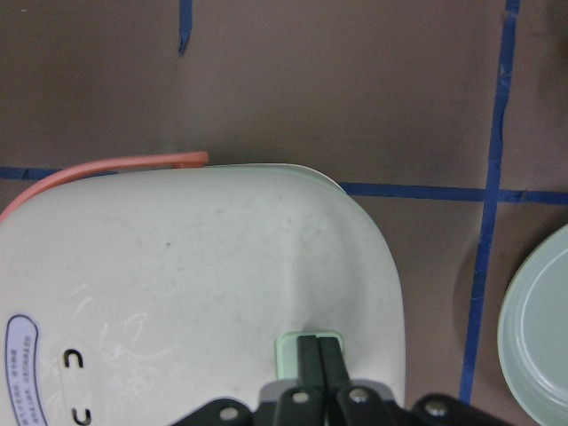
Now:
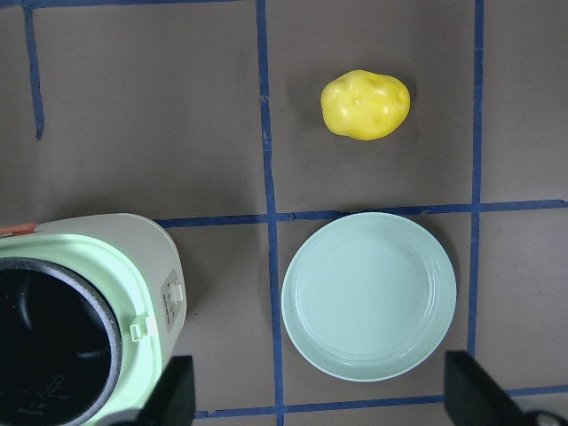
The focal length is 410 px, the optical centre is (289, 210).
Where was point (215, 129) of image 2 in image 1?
[430, 56]
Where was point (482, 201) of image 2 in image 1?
out of view
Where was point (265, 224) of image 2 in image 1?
[480, 204]
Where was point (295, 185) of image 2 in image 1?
[534, 151]
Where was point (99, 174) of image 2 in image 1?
[257, 110]
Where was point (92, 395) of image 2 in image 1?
out of view
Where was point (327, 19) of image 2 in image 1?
out of view
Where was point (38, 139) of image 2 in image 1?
[180, 54]
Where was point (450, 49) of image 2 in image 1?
out of view
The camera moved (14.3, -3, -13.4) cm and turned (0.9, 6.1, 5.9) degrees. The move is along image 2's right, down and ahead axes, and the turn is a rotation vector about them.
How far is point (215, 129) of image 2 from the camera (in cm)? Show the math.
In image 1: (430, 56)
Lens distortion: small
Corrected for the turn = (430, 56) rotated by (-0.9, -6.1, -5.9) degrees = (367, 56)
Parallax in x = 367 - 215 = 152 px
Pixels from centre = 367 - 289 = 78 px
Depth = (focal length * move right - pixels from centre * move ahead) / parallax = (410 * 14.3 - 78 * (-13.4)) / 152 = (5863 - (-1045.2)) / 152 = 6908.2 / 152 = 45.4 cm
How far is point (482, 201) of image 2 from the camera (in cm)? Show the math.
In image 1: out of view, so can't triangulate
Estimated depth: about 48.1 cm
